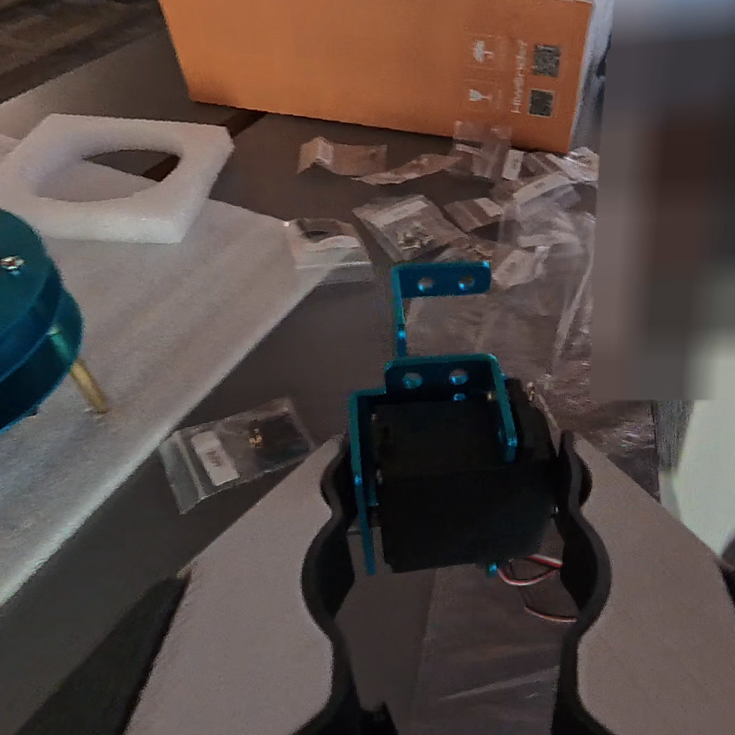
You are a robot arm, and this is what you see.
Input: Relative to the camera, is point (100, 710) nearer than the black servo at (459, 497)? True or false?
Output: True.
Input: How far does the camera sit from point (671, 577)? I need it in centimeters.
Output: 8.0
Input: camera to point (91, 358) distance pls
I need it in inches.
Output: 12.9
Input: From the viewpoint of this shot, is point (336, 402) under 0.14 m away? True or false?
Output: False.
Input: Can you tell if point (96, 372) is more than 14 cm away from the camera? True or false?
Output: True.
